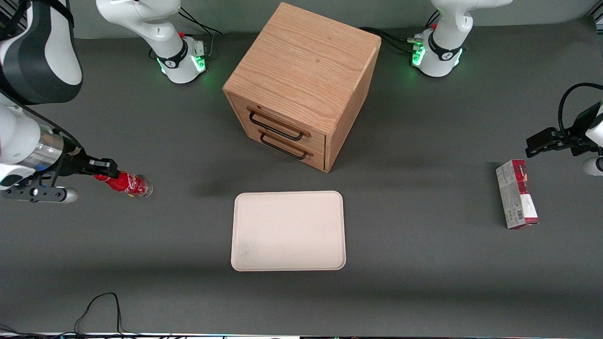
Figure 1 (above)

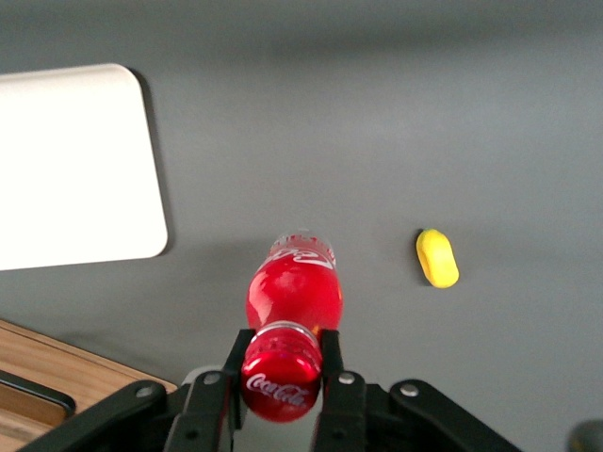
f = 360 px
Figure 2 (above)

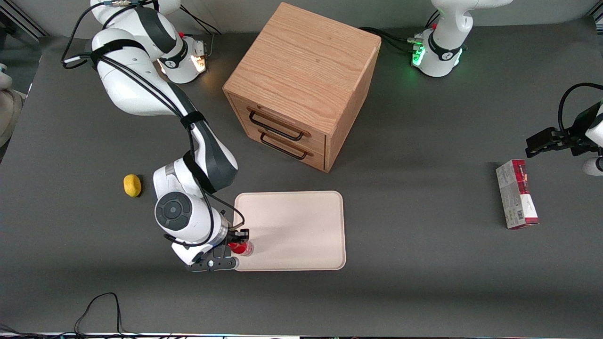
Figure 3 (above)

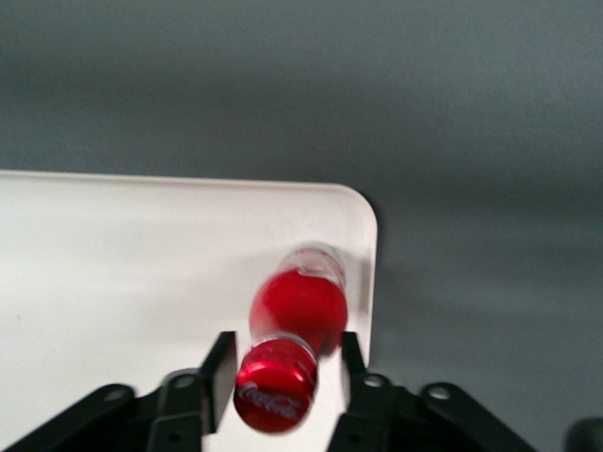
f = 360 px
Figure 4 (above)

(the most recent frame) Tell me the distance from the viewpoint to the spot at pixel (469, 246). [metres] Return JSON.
{"result_m": 0.291}
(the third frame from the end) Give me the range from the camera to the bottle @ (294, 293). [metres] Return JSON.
{"result_m": 0.159}
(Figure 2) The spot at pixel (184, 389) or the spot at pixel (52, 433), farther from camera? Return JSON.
{"result": "spot at pixel (184, 389)"}
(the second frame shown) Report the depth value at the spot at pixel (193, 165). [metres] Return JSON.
{"result_m": 0.511}
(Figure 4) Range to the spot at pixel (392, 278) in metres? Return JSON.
{"result_m": 0.296}
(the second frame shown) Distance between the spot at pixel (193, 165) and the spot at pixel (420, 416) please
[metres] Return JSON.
{"result_m": 0.479}
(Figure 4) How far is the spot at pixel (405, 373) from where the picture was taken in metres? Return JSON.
{"result_m": 0.303}
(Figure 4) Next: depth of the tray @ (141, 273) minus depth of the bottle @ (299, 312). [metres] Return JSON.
{"result_m": 0.127}
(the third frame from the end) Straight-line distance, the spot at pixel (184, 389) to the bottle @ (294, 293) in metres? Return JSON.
{"result_m": 0.062}
